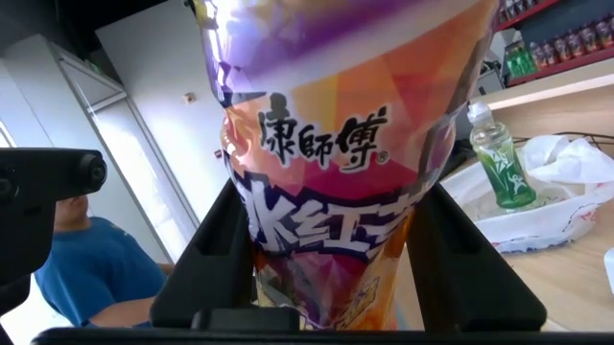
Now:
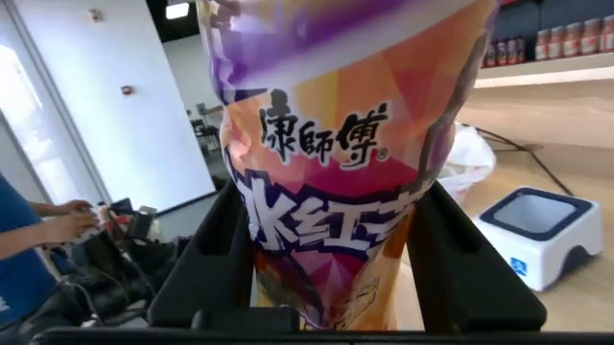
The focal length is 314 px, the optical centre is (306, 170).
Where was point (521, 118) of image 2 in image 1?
out of view
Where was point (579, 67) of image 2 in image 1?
out of view
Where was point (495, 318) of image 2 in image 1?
on the gripper
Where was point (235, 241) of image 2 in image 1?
on the gripper
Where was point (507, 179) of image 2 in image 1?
out of view
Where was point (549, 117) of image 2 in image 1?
out of view
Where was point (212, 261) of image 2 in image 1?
on the gripper
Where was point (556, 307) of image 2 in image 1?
out of view
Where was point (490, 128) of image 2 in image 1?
[608, 131]
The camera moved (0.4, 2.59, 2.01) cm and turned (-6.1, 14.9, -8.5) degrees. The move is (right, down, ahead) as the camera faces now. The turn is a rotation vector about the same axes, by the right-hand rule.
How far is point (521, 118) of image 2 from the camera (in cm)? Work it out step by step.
In image 1: out of view, so can't triangulate
Depth by eye ≈ 72.2 cm
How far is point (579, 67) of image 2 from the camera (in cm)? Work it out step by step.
In image 1: out of view, so can't triangulate
Depth by eye ≈ 51.5 cm
